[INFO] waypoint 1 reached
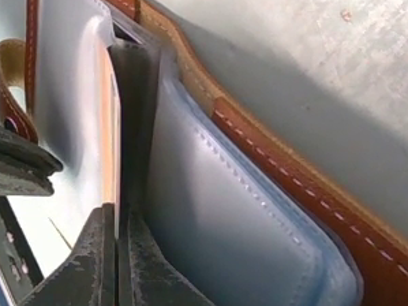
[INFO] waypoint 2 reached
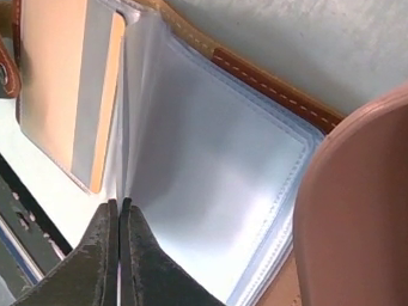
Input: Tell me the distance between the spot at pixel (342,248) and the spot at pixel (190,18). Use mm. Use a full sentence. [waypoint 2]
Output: A straight line from the spot at pixel (342,248) to the spot at pixel (190,18) would be 82 mm long.
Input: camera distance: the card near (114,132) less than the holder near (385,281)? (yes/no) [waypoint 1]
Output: no
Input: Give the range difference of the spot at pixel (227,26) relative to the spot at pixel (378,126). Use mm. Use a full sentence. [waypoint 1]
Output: The depth offset of the spot at pixel (227,26) relative to the spot at pixel (378,126) is 21 mm.
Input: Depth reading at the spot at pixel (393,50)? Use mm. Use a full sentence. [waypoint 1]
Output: The range from the camera to the spot at pixel (393,50) is 93 mm.
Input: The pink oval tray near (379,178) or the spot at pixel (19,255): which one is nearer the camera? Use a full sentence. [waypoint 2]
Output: Of the pink oval tray near (379,178) and the spot at pixel (19,255), nearest the camera position is the pink oval tray near (379,178).
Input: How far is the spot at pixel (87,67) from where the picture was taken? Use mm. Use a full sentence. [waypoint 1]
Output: From the lens, the spot at pixel (87,67) is about 158 mm away.
